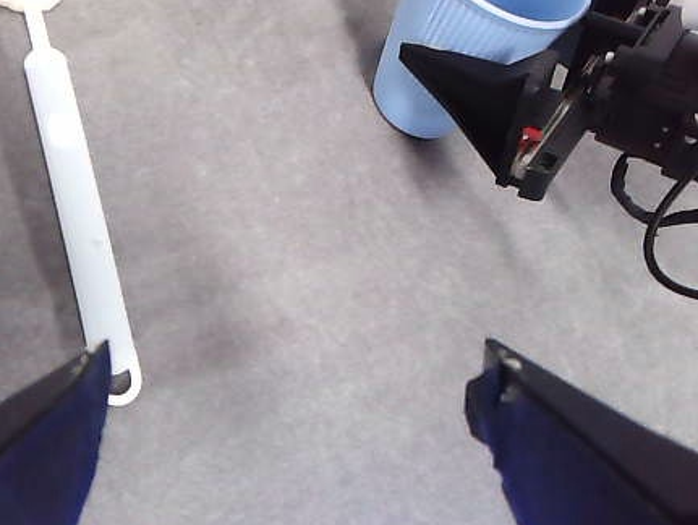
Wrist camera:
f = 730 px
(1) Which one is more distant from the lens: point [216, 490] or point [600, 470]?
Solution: Point [216, 490]
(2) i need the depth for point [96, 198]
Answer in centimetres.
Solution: 31.9 centimeters
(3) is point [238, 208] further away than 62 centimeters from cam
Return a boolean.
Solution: False
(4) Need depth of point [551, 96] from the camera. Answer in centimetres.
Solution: 32.9 centimeters
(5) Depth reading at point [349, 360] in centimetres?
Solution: 35.7 centimeters
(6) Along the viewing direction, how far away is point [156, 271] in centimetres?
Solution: 33.4 centimeters
